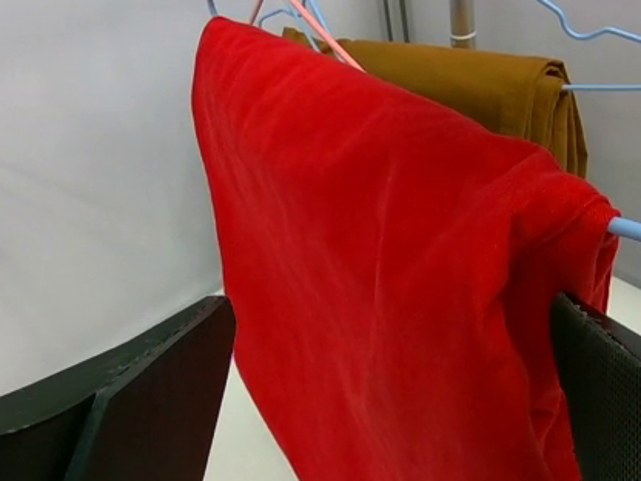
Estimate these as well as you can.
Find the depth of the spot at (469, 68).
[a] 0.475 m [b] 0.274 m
a
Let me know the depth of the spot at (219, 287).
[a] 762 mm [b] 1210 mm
a
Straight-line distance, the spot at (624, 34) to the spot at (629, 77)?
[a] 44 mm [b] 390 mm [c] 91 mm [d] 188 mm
a
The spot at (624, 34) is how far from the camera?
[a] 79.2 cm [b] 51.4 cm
b
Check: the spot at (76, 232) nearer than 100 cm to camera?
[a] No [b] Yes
b
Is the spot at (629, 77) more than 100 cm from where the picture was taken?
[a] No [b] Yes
a
